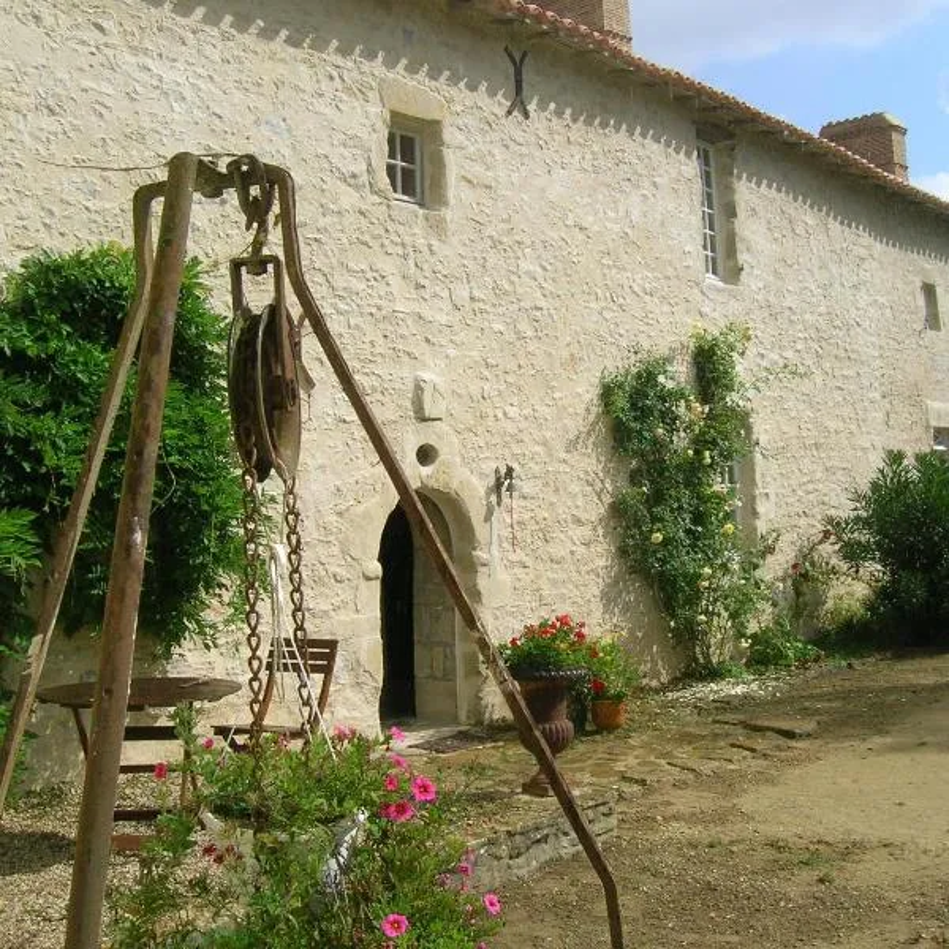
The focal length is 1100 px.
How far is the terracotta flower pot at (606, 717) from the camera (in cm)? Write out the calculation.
Endpoints: (590, 715), (625, 715)
Physical span ≈ 23.4 cm
Span in pixels = 625 - 590 = 35 px
Distance from the camera = focal length × physical span / span in pixels = 1100 × 23.4 / 35 = 735.4 cm
